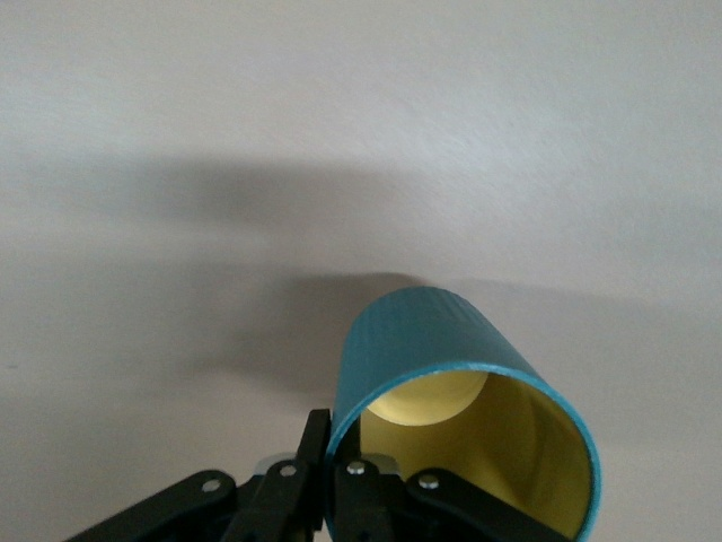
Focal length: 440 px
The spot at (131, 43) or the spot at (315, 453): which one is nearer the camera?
The spot at (315, 453).
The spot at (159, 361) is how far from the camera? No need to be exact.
26 cm.
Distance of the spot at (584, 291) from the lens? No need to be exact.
25 cm.
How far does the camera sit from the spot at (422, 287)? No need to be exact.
22 cm.
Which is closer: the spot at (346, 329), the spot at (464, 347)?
The spot at (464, 347).
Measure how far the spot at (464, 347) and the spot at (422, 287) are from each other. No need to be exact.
9 cm.
